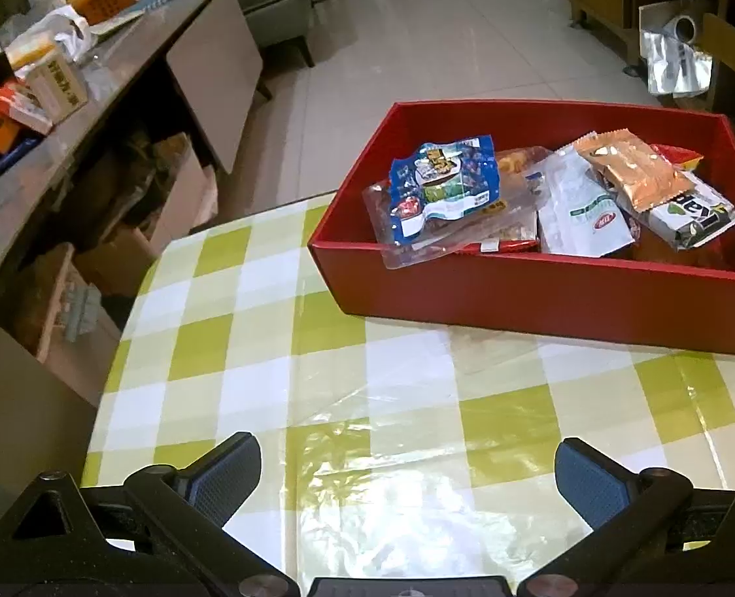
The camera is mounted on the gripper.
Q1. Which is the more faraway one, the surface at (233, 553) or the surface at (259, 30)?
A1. the surface at (259, 30)

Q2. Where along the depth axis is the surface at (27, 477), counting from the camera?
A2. 11.3 inches

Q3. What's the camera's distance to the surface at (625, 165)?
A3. 10.8 inches

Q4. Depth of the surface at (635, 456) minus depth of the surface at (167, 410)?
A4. -4.6 inches

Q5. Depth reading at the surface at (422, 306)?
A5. 12.2 inches

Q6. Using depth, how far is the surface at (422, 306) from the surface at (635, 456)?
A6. 6.3 inches

